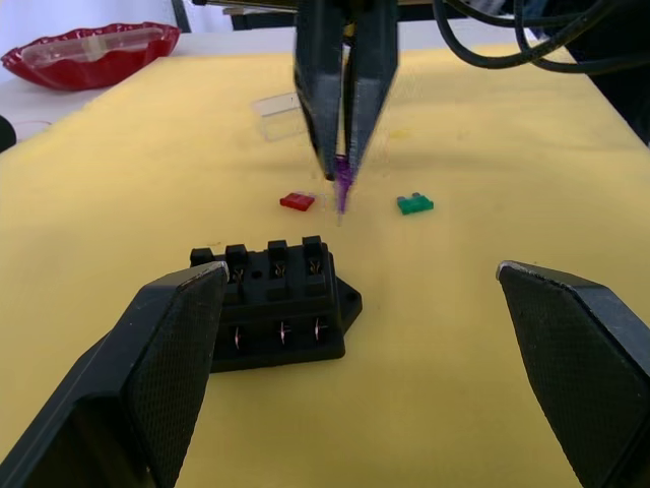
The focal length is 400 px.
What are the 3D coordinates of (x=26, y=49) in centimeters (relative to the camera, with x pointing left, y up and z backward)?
(41.1, 26.3, -55.0)

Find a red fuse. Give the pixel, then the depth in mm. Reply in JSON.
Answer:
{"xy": [297, 202], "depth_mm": 242}

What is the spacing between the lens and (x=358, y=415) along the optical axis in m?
0.14

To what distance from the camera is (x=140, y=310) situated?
0.228 ft

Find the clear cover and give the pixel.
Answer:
(276, 114)

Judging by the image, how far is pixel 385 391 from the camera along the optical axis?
14.3 cm

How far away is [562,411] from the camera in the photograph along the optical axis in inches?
2.99

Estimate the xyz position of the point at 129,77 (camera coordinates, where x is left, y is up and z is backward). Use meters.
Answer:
(0.262, 0.218, -0.536)

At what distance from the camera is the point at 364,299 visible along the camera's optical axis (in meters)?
0.18

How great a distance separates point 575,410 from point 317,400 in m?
0.09

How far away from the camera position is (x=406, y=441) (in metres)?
0.13

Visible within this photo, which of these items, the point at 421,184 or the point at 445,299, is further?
the point at 421,184

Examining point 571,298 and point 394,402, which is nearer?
point 571,298

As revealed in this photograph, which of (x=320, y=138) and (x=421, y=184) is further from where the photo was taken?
(x=421, y=184)

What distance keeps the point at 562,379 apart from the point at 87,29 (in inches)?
31.29

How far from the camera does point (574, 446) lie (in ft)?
0.24

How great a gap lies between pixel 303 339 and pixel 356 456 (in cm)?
4.8

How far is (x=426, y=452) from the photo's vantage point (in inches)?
4.86

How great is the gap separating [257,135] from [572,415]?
30.1 centimetres
